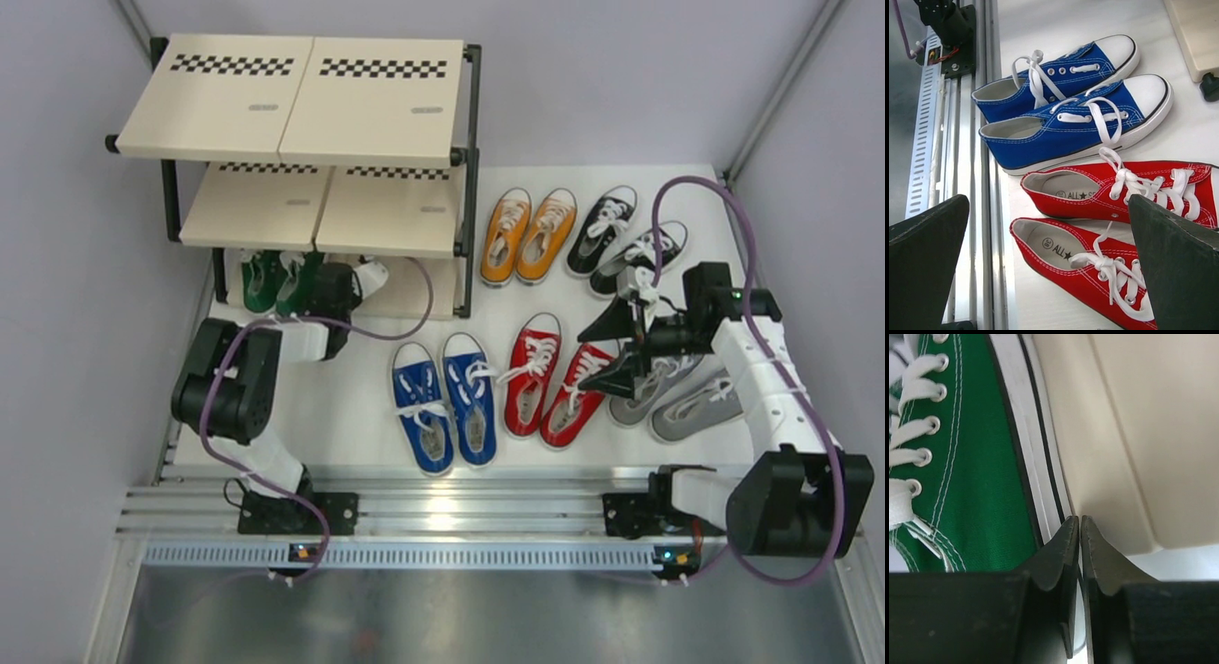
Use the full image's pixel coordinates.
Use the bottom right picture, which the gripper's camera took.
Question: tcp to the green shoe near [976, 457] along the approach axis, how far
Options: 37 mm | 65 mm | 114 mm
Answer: 37 mm

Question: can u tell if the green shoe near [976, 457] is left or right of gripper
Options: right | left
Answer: left

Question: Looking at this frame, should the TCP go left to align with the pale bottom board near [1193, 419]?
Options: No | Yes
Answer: No

